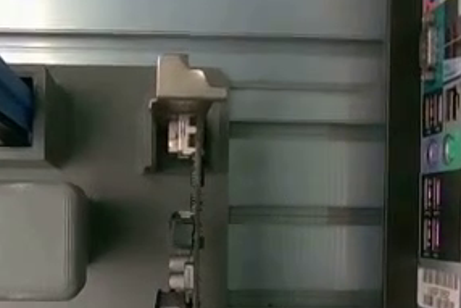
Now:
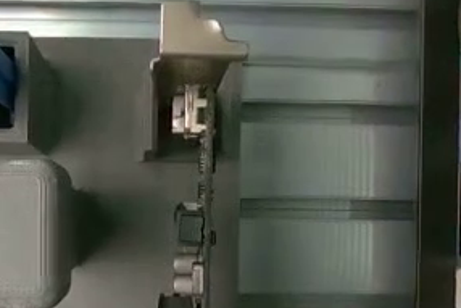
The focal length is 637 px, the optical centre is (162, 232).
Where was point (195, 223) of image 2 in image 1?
[187, 229]
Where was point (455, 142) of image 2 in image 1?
[417, 157]
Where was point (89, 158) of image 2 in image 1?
[97, 171]
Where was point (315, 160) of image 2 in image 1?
[295, 172]
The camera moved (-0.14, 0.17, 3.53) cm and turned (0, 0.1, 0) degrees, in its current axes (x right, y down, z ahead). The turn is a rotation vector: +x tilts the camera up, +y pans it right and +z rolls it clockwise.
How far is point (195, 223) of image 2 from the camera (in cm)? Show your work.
In image 1: (187, 229)
Lens distortion: small
Without the rotation = (187, 229) rotated by (0, -0.1, 0) degrees = (186, 229)
Parallax in x = 186 - 195 = -9 px, too small to triangulate
Depth by eye ≈ 18.6 cm
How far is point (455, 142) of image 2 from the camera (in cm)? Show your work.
In image 1: (417, 157)
Lens distortion: small
Without the rotation = (417, 157) rotated by (0, -0.1, 0) degrees = (416, 157)
Parallax in x = 416 - 455 = -39 px
Pixels from centre = 416 - 162 = 254 px
Depth = (focal length * move right - pixels from centre * move ahead) / parallax = (637 * (-0.14) - 254 * 3.53) / (-39) = (-89.18 - 896.62) / (-39) = -985.8 / (-39) = 25.3 cm
